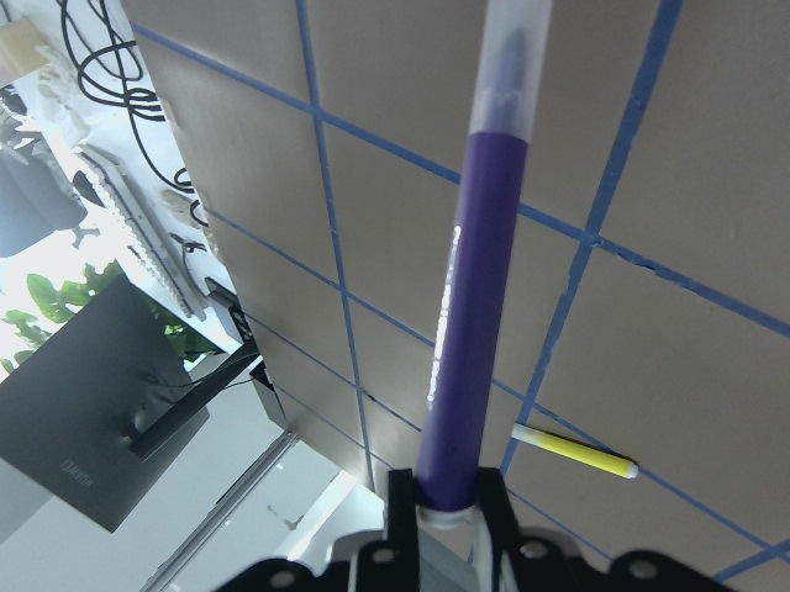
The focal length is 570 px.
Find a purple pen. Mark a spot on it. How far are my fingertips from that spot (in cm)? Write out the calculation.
Where the fingertips would meet: at (442, 503), depth ≈ 16.0 cm
Purple pen: at (516, 24), depth ≈ 14.0 cm
Ahead = object depth − fingertip depth = 14.0 − 16.0 = -2.0 cm
Right of the fingertips ≈ 1.6 cm
Down from the fingertips ≈ -12.4 cm
Distance = √(ahead² + right² + down²) = √((-2.0)² + 1.6² + (-12.4)²) = 12.7 cm
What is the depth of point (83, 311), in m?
0.911
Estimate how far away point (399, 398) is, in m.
0.778
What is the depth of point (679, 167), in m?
0.309
